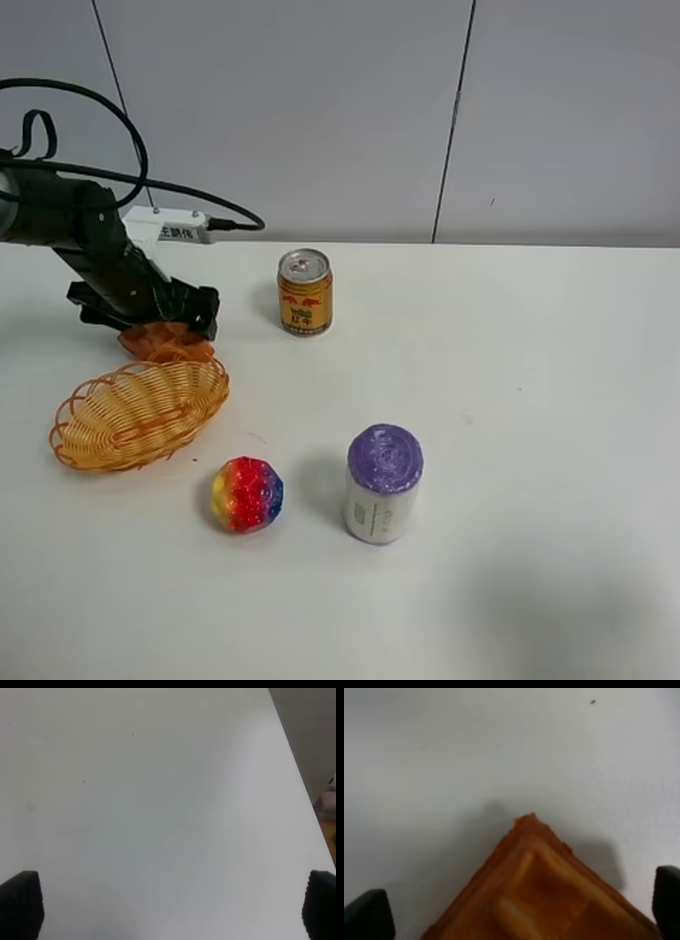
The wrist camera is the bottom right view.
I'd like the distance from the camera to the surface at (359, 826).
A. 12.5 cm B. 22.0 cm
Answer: A. 12.5 cm
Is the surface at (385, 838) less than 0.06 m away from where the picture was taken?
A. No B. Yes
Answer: A. No
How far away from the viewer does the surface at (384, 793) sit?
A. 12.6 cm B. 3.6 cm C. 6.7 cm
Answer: A. 12.6 cm
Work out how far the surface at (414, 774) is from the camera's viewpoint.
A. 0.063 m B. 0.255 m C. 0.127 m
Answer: C. 0.127 m
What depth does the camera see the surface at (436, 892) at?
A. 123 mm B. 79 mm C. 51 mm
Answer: A. 123 mm
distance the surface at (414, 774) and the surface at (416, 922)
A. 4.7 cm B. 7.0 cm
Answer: B. 7.0 cm
